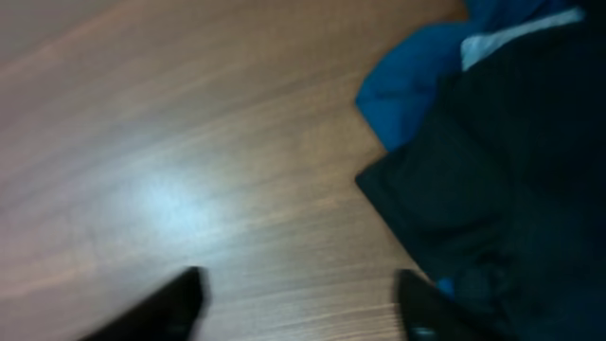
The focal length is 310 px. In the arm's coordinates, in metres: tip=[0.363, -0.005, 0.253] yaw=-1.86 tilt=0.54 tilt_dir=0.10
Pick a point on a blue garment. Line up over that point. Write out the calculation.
Blue garment: pixel (407, 90)
Going straight down, the gripper lands at: (352, 215)
Gap right in the picture ≈ 0.062 m
Gap up in the picture ≈ 0.138 m
Picture right, in the arm's axes = (cos(yaw), sin(yaw)) = (cos(-1.86), sin(-1.86)) = (-0.285, -0.958)
Picture up, in the arm's axes = (-sin(yaw), cos(yaw)) = (0.958, -0.285)
Move = gap right × picture right + gap up × picture up = 0.062 × (-0.285, -0.958) + 0.138 × (0.958, -0.285) = (0.115, -0.099) m
New position = tip + move = (0.363, -0.005) + (0.115, -0.099) = (0.478, -0.104) m
Distance to move = √(0.115² + (-0.099)²) = 0.152 m
Lined up before moving (within 0.02 m)? 0.152 ≥ 0.02, so no
